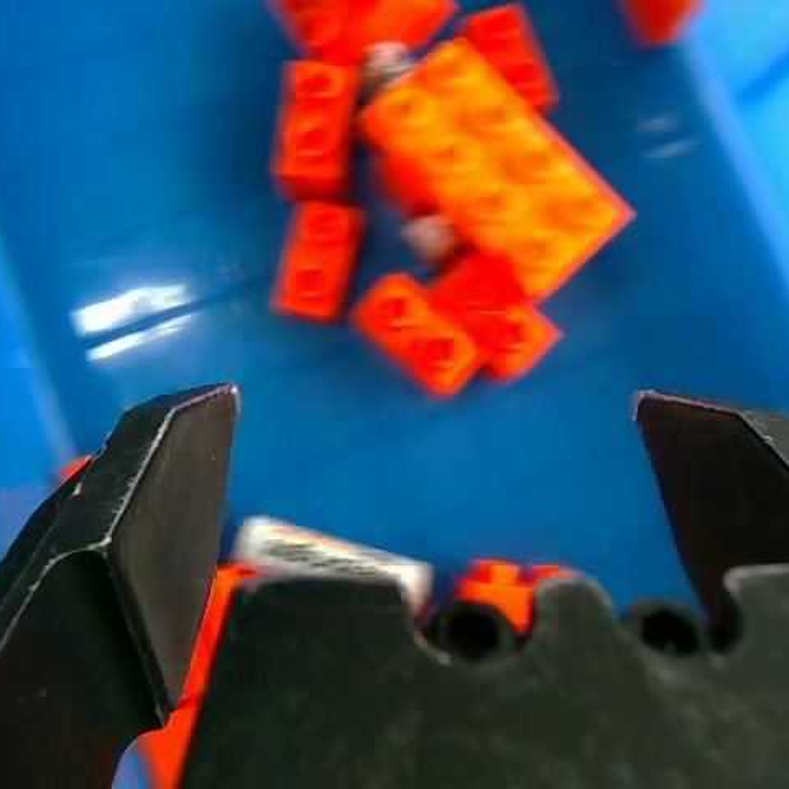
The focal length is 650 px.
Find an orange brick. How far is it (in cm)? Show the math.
Pixel: (520, 196)
Endpoints: (403, 79), (583, 262)
Span in the image = √((583 - 403)² + (262 - 79)²) = 257 px
Physical span ≈ 6.3 cm
Depth = focal length · physical span / span in the image = 650 · 6.3 / 257 = 15.9 cm
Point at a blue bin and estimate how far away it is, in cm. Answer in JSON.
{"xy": [81, 214], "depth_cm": 18.0}
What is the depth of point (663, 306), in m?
0.183
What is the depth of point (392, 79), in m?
0.174
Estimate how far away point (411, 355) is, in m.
0.167
